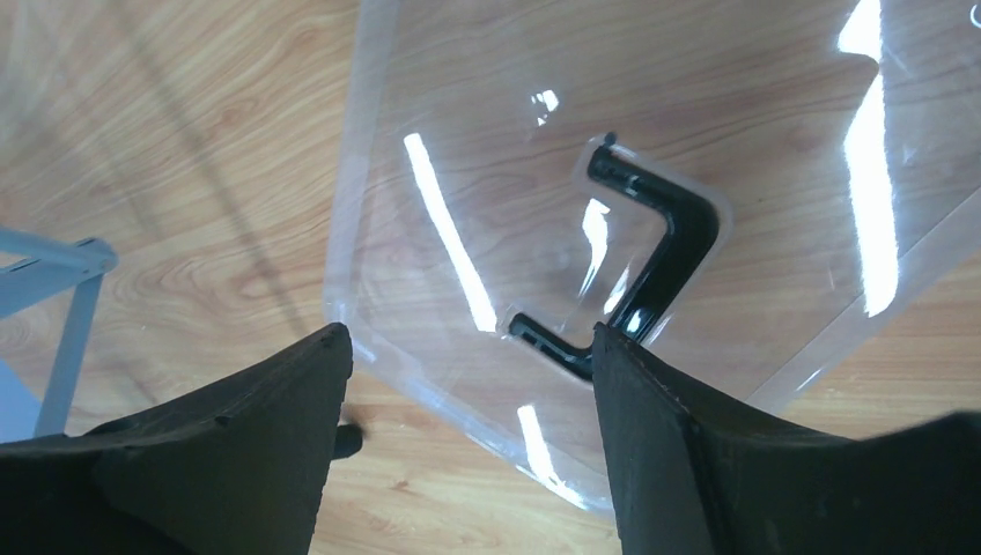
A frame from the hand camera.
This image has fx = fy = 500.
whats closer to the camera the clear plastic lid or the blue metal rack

The clear plastic lid

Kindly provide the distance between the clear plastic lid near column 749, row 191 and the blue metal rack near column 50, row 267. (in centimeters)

Roughly 33.0 centimetres

